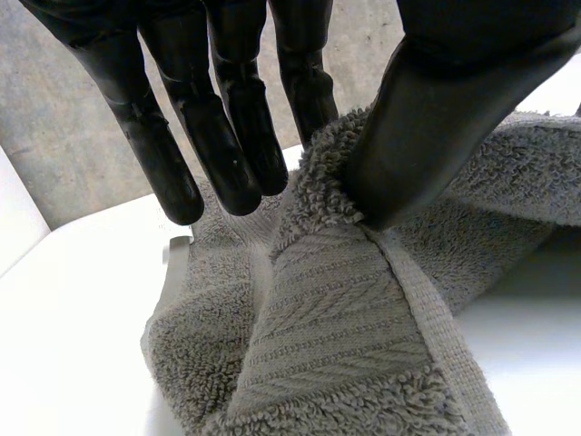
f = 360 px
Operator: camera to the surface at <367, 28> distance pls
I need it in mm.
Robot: 667 mm
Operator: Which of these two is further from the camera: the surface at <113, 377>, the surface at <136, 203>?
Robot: the surface at <136, 203>
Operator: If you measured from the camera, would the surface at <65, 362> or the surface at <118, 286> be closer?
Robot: the surface at <65, 362>
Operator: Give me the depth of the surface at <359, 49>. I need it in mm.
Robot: 676 mm
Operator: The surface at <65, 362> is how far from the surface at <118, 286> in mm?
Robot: 100 mm
